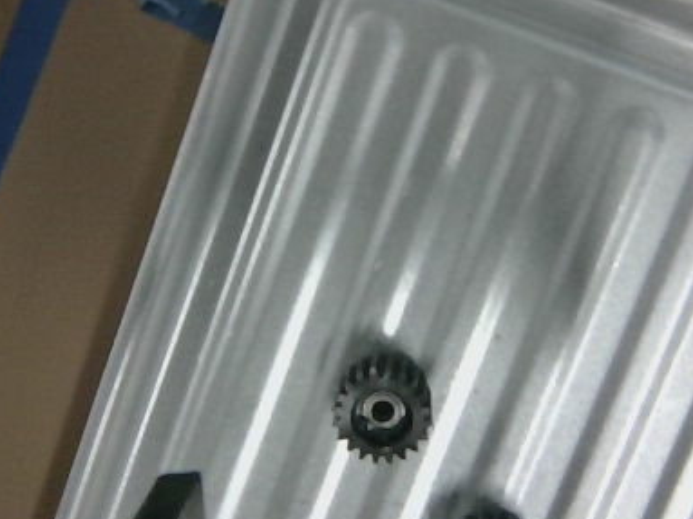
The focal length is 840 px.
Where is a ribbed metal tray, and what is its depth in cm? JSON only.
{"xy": [652, 216], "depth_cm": 18.2}
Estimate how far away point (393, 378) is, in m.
0.178
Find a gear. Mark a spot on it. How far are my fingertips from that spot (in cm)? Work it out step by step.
Where the fingertips would meet: at (454, 489), depth: about 16.0 cm
Gear: at (382, 415), depth: about 18.2 cm
Forward = object depth - fingertip depth = 18.2 - 16.0 = 2.2 cm
Right of the fingertips: about -1.4 cm
Down from the fingertips: about -0.8 cm
Total distance = sqrt(forward^2 + right^2 + down^2) = sqrt(2.2^2 + (-1.4)^2 + (-0.8)^2) = 2.7 cm
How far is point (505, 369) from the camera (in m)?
0.187
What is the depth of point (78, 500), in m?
0.188
